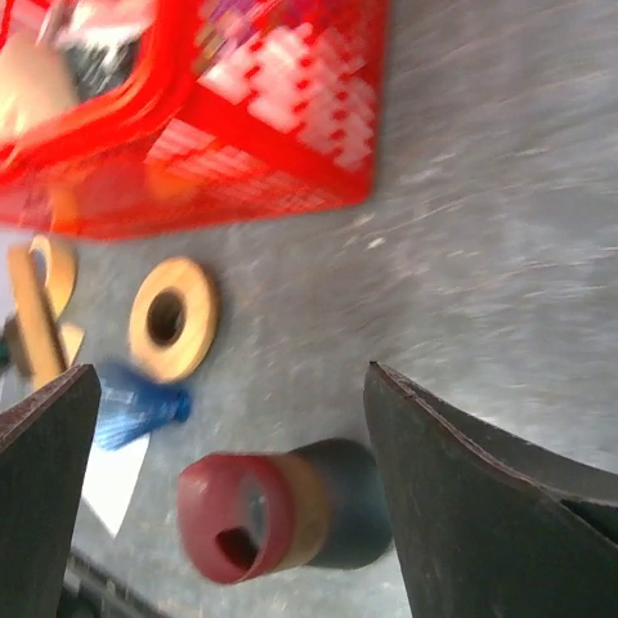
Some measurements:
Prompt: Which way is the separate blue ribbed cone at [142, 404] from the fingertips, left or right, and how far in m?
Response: 0.086 meters to the left

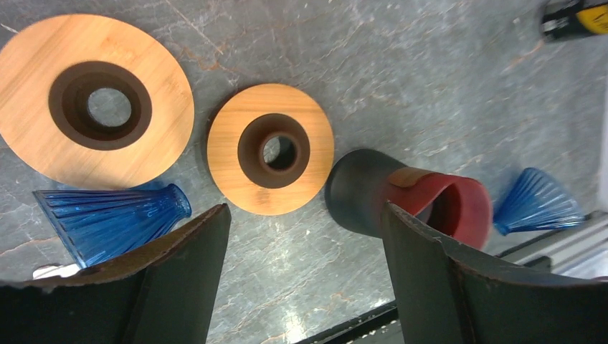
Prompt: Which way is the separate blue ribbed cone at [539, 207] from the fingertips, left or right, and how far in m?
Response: 0.335 meters to the right

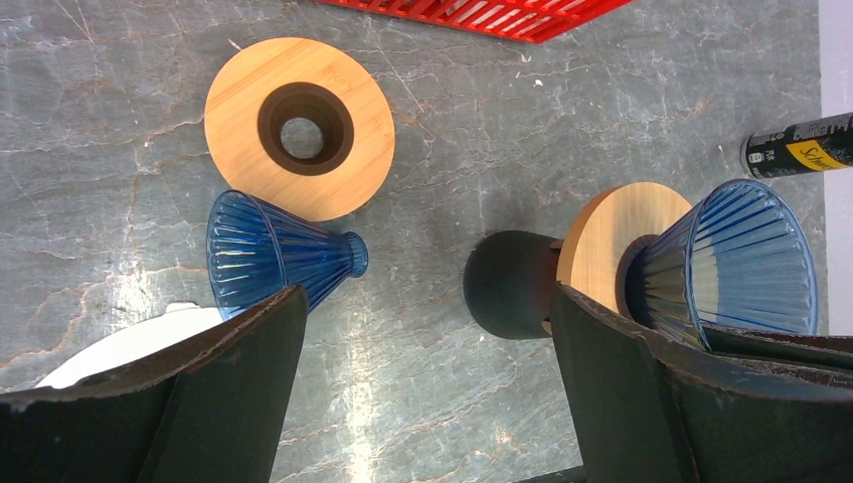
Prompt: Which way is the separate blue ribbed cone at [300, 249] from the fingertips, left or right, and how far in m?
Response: 0.071 meters to the left

